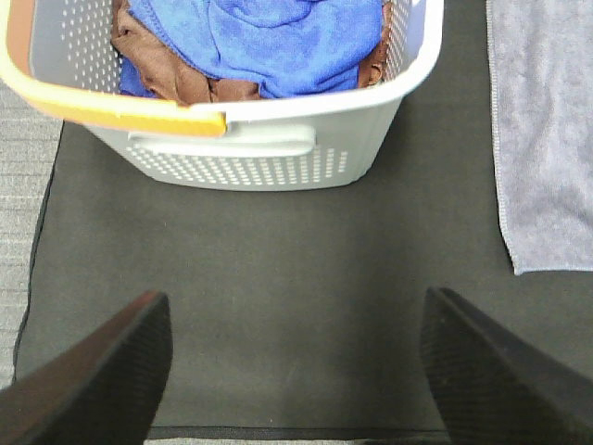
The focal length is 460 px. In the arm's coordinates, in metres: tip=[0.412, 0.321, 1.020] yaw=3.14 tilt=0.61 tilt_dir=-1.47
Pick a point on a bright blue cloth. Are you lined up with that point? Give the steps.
Bright blue cloth: at (293, 46)
Where the gripper would land if lowered straight down: (310, 317)
Error right in the image ≈ -0.015 m
Error up in the image ≈ 0.234 m
Image right, in the arm's axes = (cos(yaw), sin(yaw)) = (cos(3.14), sin(3.14)) = (-1.000, 0.002)
Image up, in the arm's axes = (-sin(yaw), cos(yaw)) = (-0.002, -1.000)
Move = error right × image right + error up × image up = -0.015 × (-1.000, 0.002) + 0.234 × (-0.002, -1.000) = (0.015, -0.234) m
Goal = tip + move = (0.412, 0.321) + (0.015, -0.234) = (0.427, 0.087) m
Length of the move = √(0.015² + (-0.234)²) = 0.234 m
Lined up (within 0.02 m)? 0.234 ≥ 0.02, so no
